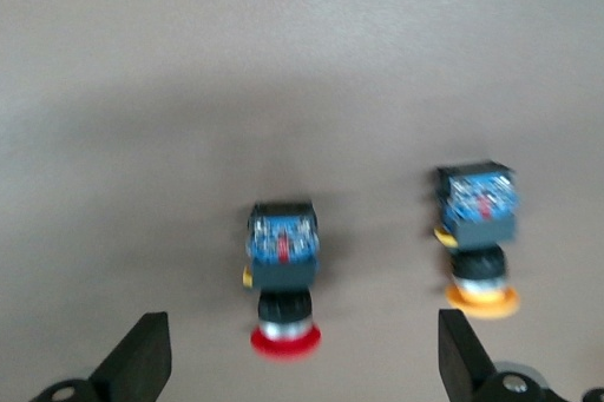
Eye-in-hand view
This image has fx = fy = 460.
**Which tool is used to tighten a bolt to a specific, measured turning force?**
A torque wrench

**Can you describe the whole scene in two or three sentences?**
The camera looks at a plain, greyish surface with soft shadows on it. Two similar parts with blue and black bodies lie there, one ending in a red round cap and the other in an orange-yellow one. Black gripper fingers come in from the bottom corners, and the image is slightly blurry.

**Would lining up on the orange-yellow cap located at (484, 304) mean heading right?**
Yes

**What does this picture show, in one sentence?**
Two push-button-like parts, one with a red cap and one with an orange-yellow cap, lie on a plain grey surface in front of a black gripper.

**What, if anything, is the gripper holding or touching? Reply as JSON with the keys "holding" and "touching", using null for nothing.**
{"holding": null, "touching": null}

